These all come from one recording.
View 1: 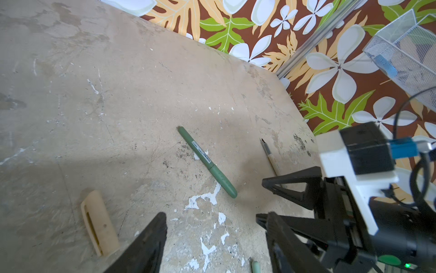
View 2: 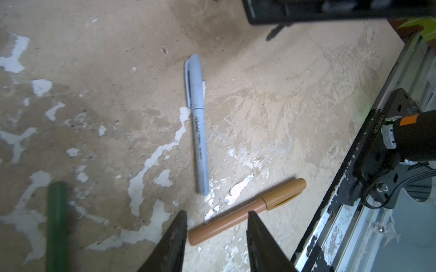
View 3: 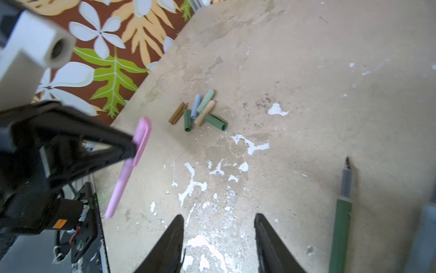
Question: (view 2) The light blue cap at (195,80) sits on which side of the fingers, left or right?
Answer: Measured against the claw, the light blue cap at (195,80) lies left.

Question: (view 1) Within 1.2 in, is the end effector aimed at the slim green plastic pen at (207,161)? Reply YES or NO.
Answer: NO

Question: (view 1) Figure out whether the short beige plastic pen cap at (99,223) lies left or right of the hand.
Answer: For alignment with the short beige plastic pen cap at (99,223), the direction of travel is left.

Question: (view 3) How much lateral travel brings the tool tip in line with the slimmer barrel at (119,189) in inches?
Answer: The sideways correction needed to align the end effector with the slimmer barrel at (119,189) is 4.7 in left.

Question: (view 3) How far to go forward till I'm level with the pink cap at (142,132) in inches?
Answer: The pink cap at (142,132) lies ahead of the gripper tips, along the gripper axis, by 3.6 in.

